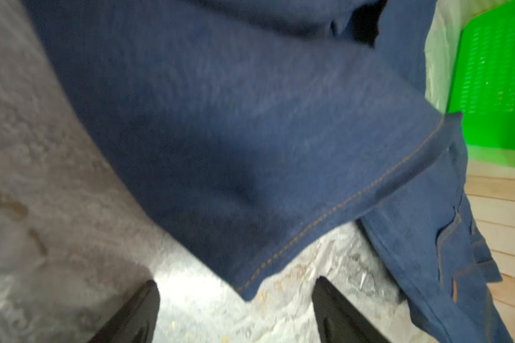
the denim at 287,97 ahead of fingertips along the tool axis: 23 mm
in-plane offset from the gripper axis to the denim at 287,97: Right by 22 mm; up by 78 mm
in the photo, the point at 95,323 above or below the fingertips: Below
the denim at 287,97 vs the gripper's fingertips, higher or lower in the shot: Higher
